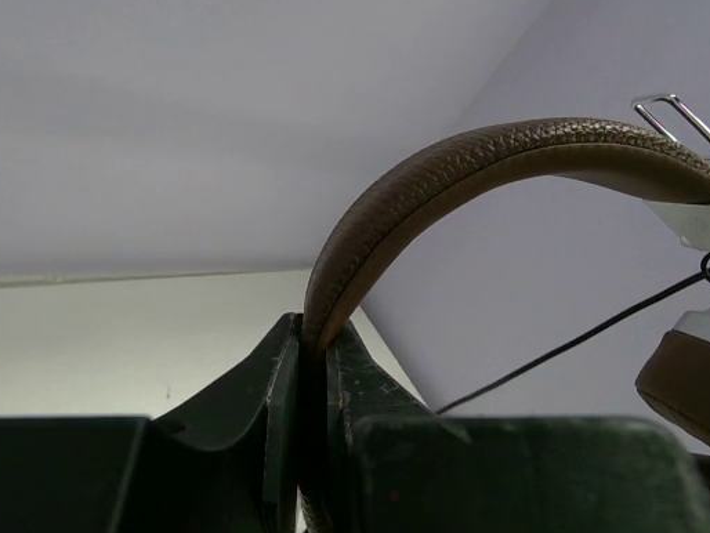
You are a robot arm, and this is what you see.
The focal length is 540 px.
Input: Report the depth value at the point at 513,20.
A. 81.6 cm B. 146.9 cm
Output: A
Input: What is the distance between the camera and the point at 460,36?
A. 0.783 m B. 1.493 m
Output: A
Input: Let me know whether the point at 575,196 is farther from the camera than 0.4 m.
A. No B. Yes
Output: B
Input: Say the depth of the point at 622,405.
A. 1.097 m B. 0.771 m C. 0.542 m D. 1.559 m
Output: B
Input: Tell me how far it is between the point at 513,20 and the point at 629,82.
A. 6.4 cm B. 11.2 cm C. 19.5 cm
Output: C
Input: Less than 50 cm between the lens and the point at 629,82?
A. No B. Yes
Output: A
